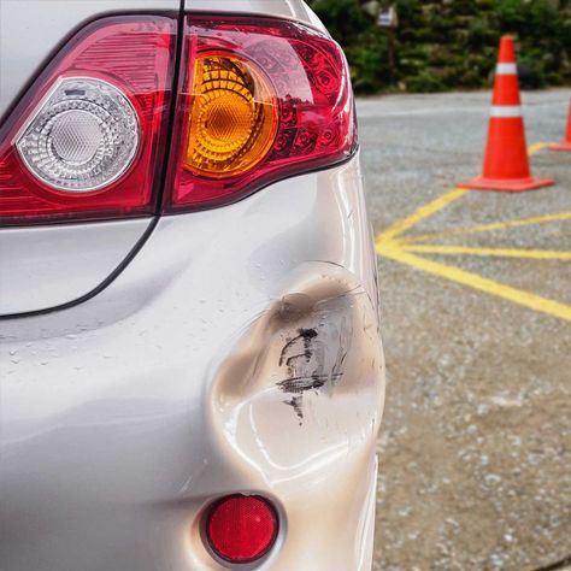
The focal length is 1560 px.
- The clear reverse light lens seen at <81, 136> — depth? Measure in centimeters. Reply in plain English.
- Seen from the camera, the clear reverse light lens seen at <81, 136> lies at a depth of 156.1 centimeters.
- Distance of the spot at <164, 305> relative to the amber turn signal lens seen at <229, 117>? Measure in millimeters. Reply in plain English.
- Measured in 3D, the distance from the amber turn signal lens seen at <229, 117> to the spot at <164, 305> is 215 millimeters.
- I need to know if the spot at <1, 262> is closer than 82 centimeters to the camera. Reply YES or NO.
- NO
